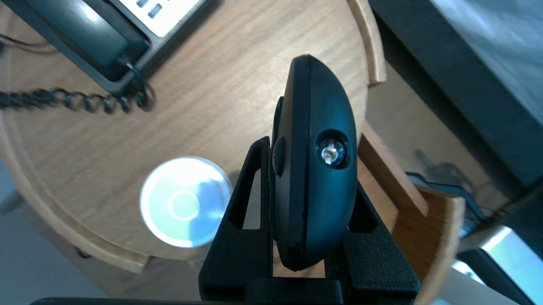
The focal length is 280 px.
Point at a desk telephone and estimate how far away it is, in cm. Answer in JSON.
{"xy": [98, 47], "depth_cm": 23.0}
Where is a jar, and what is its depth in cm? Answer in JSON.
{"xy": [184, 201], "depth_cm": 24.5}
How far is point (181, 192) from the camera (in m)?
0.244
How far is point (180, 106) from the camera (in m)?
0.299
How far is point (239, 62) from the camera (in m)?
0.302
